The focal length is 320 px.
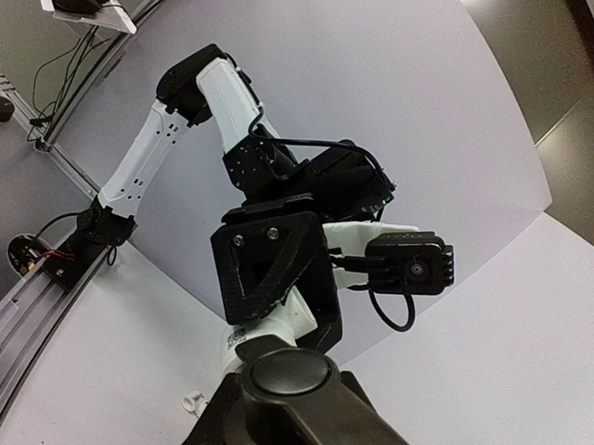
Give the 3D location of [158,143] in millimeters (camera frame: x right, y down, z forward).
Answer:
(-204, -124, 457)

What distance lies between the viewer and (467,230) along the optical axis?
0.79 meters

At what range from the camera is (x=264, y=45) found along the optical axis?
576mm

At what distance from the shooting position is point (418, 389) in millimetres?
723

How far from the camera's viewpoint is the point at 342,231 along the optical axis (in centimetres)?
21.1

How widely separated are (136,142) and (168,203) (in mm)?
260

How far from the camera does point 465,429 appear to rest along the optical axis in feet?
1.81

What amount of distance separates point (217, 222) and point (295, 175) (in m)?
0.47

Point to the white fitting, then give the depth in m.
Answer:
(292, 320), 0.164 m

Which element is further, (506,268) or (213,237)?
(506,268)

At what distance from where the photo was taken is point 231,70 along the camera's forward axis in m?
0.40

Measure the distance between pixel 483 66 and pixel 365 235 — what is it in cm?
69.1

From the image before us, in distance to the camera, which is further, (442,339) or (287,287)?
(442,339)

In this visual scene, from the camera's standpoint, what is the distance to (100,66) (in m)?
0.54

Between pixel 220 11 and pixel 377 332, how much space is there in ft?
3.12

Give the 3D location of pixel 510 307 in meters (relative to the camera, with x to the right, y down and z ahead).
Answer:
(0.584, 0.222, 0.689)

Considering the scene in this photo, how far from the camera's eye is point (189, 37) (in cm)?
55.7

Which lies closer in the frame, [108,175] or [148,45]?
[148,45]
